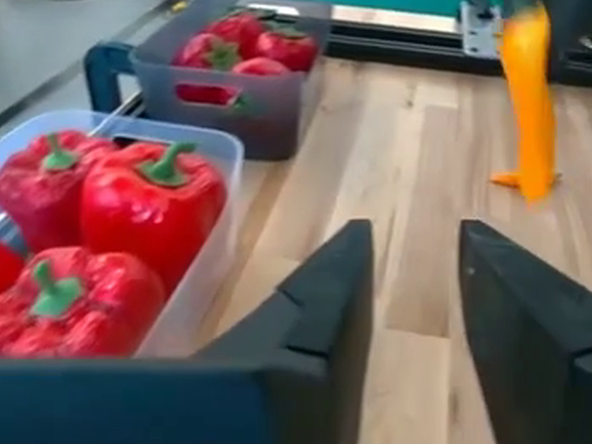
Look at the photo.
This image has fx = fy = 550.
(1) After a horizontal flip of this frame, like a selfie preview, where would the orange pepper @ <528, 29> appear: right or left?
Solution: Left
(2) Would cropping away the right half of this picture keep the orange pepper @ <528, 29> in view?
Solution: No
